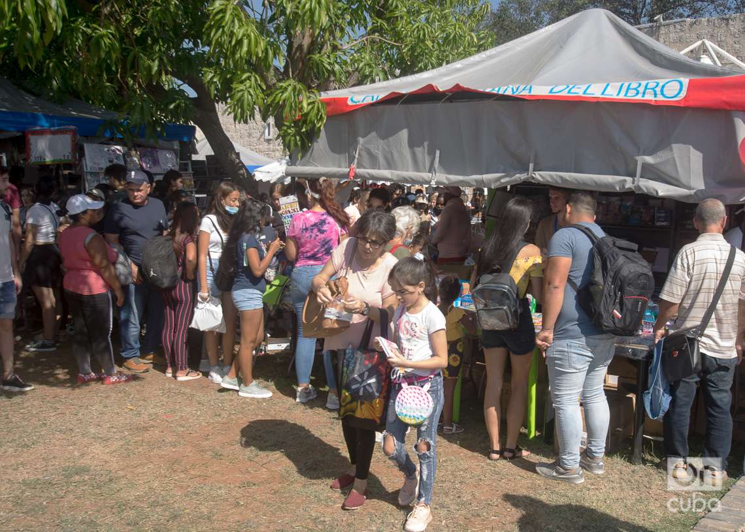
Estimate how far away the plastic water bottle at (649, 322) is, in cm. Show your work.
Edges: (650, 305), (645, 334)
Actual size: about 21.5 cm
Size in the image = sqrt((650 - 645)^2 + (334 - 305)^2) = 29 px
Focal length: about 670 px
Depth = focal length * actual size / size in the image = 670 * 21.5 / 29 = 496.7 cm
